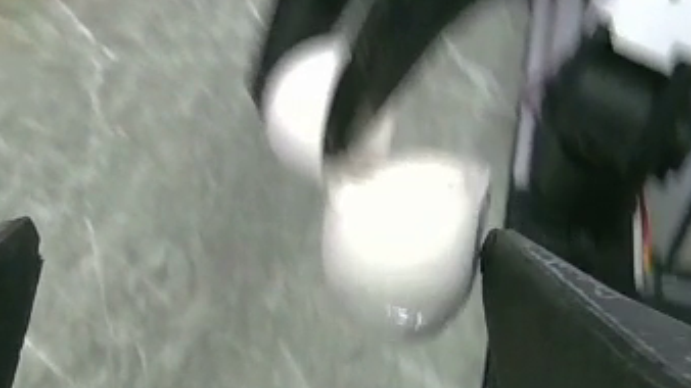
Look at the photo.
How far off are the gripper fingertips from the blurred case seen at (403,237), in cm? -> I'd put it at 4.1 cm.
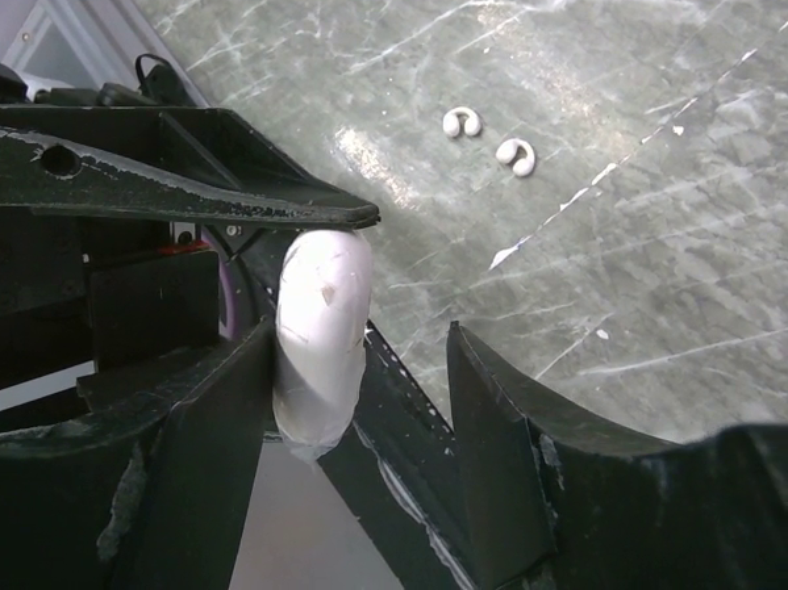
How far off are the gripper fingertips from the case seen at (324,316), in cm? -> I'd put it at 2.2 cm.
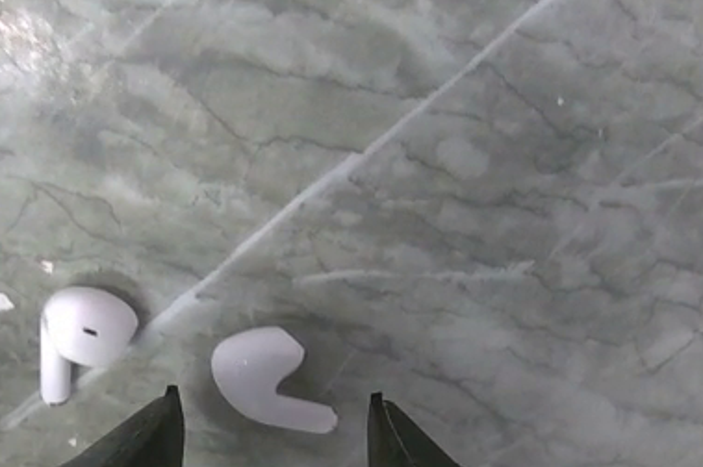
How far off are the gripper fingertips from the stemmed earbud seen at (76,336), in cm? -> I'd put it at 4.1 cm.
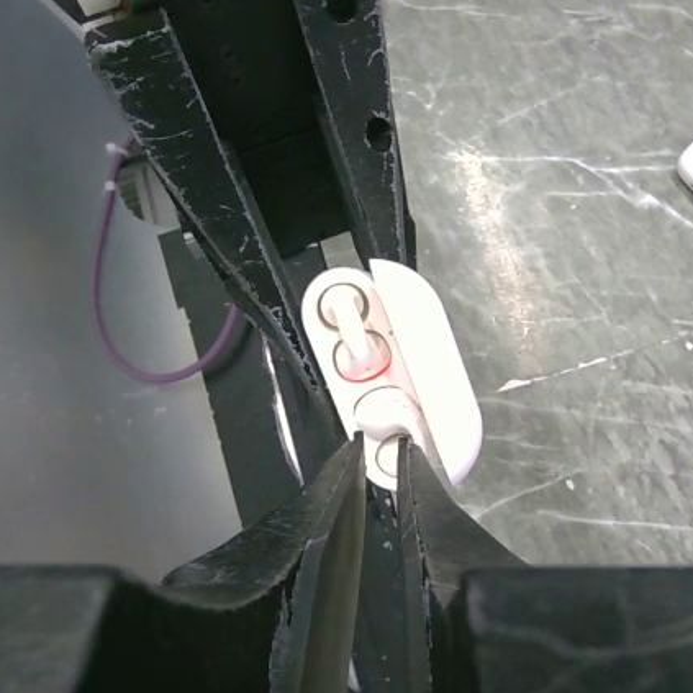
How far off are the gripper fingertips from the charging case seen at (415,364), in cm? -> I'd put it at 3.4 cm.
